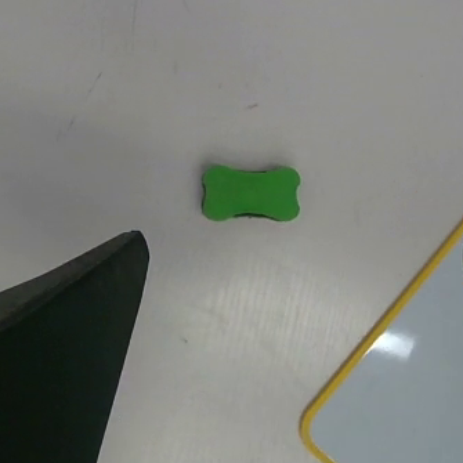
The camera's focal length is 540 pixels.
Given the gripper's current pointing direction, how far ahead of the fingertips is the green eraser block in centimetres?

16.3 cm

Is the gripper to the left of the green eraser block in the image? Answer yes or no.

No

